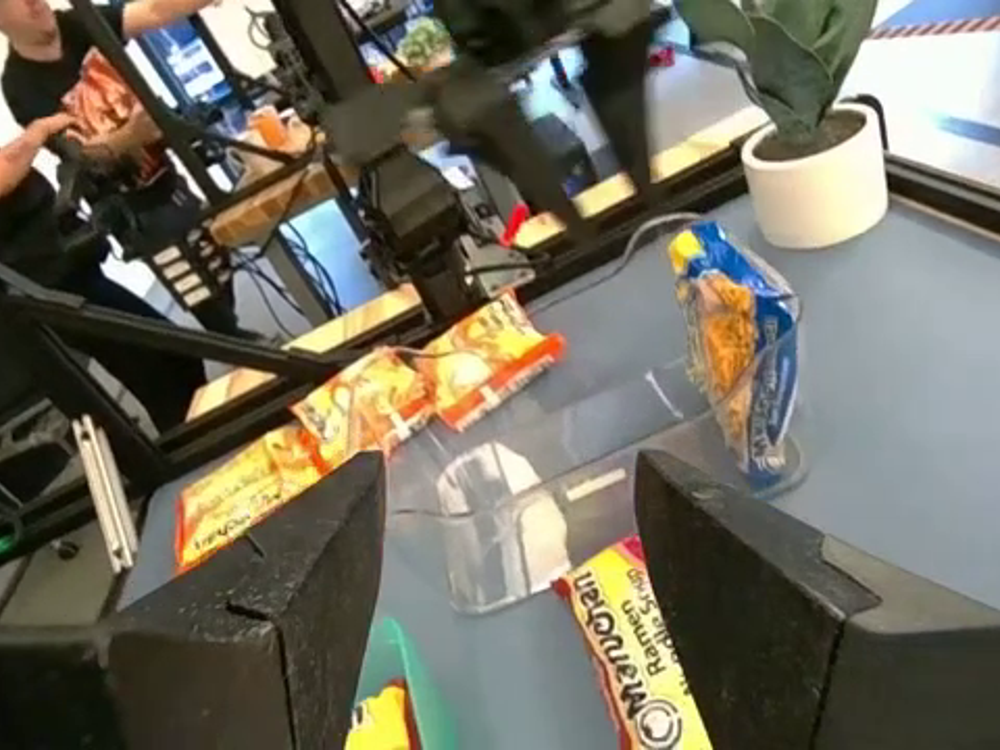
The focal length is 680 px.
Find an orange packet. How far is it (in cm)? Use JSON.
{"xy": [492, 353], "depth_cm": 54.2}
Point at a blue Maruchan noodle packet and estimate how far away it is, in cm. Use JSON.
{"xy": [738, 298], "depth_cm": 32.6}
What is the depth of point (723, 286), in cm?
33.7
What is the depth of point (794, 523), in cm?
7.9
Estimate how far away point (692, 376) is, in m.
0.463
